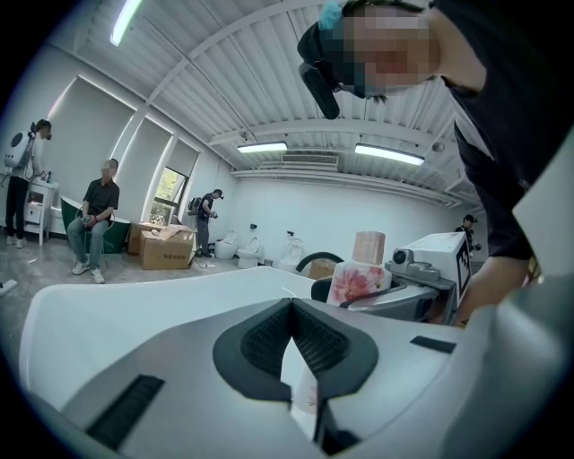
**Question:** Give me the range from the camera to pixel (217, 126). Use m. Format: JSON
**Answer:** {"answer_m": 2.6}

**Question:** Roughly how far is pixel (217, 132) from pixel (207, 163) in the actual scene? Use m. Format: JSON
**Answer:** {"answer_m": 1.0}

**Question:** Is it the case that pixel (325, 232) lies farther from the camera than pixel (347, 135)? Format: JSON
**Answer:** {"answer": true}

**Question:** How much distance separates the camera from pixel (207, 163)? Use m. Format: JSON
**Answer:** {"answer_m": 3.4}

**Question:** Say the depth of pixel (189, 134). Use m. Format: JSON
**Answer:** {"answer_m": 2.6}

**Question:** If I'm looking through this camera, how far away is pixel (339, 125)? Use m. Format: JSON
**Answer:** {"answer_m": 1.9}

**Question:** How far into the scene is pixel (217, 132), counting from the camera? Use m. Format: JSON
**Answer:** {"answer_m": 2.8}

